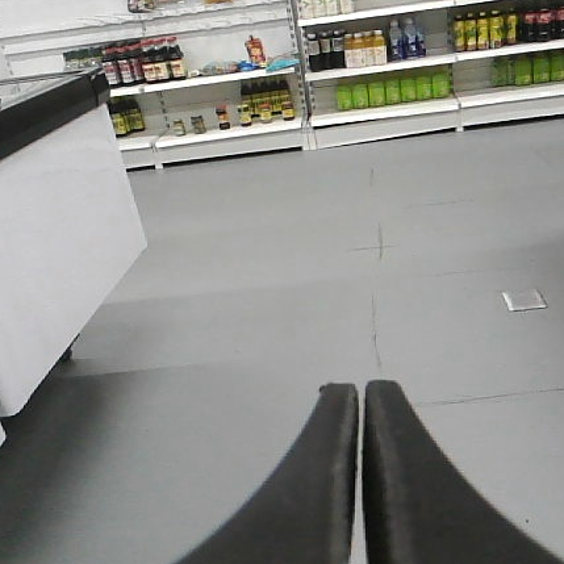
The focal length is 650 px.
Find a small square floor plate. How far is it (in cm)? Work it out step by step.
Pixel: (530, 299)
Edge pixels: (506, 301), (544, 299)
Span in the image = √((544 − 506)² + (301 − 299)²) = 38 px
True span ≈ 11.5 cm
Distance = focal length × true span / span in the image = 650 × 11.5 / 38 = 196.7 cm
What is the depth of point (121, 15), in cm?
401.8
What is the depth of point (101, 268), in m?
1.635
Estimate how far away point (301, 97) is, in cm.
411.2
